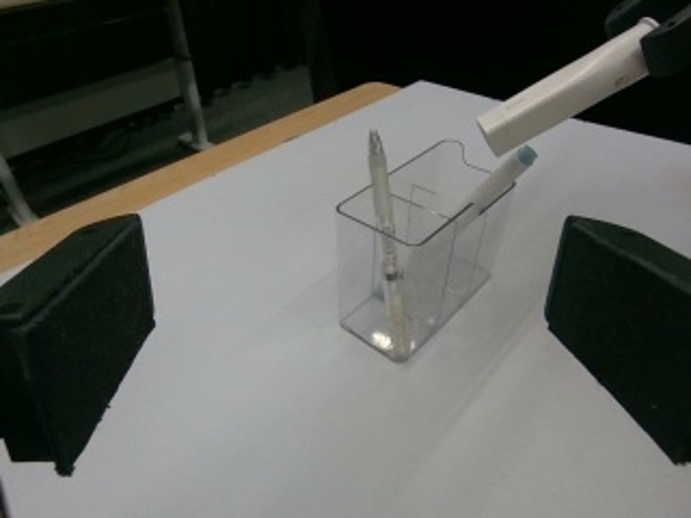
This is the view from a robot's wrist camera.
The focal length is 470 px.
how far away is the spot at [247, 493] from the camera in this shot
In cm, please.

25 cm.

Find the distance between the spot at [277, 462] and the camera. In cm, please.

27 cm.

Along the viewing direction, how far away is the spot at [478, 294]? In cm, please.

38 cm.

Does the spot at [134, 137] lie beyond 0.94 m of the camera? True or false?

True.

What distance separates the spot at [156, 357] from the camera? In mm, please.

328 mm.

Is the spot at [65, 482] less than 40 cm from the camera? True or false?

True.

